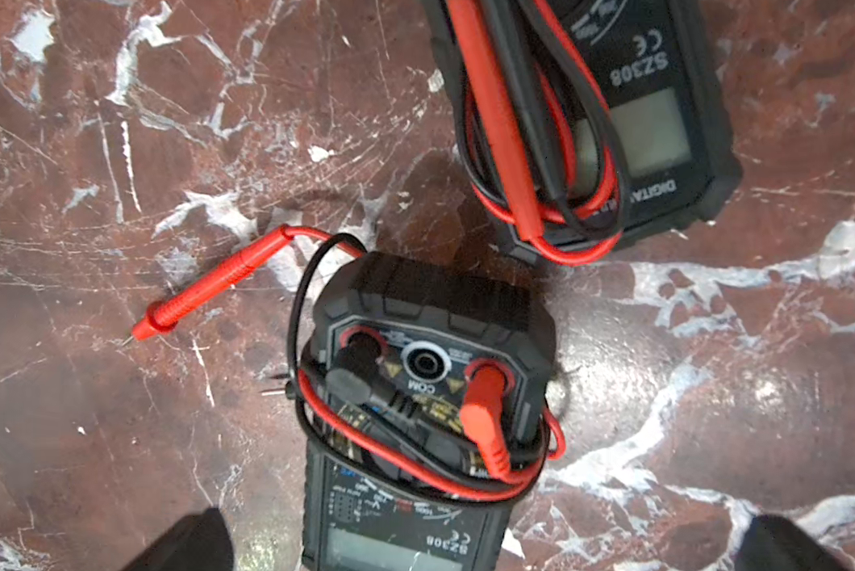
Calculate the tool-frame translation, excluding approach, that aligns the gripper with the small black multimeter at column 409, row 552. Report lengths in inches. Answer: left by 0.9, down by 3.1
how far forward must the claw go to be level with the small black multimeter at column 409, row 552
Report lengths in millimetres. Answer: 51
